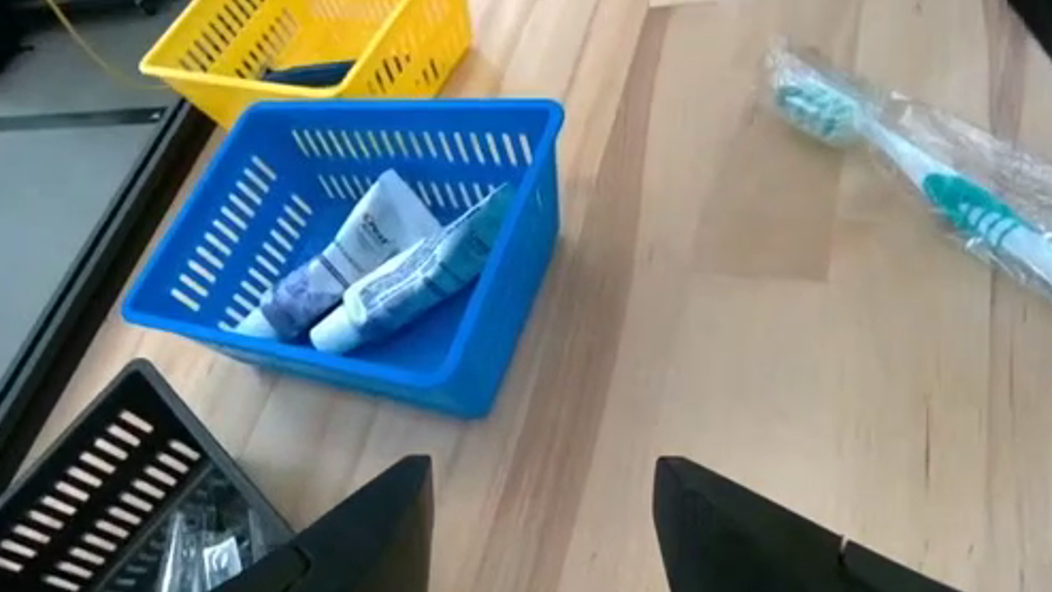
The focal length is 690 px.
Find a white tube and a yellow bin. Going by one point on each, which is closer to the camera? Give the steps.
White tube: pixel (439, 267), depth ≈ 26.4 cm
Yellow bin: pixel (254, 26), depth ≈ 39.2 cm
Depths: 26.4 < 39.2
Closer to the camera: white tube
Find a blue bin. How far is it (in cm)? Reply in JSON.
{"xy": [305, 152], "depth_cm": 31.0}
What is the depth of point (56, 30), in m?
2.769
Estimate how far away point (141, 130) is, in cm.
215.6
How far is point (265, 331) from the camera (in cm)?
29.2
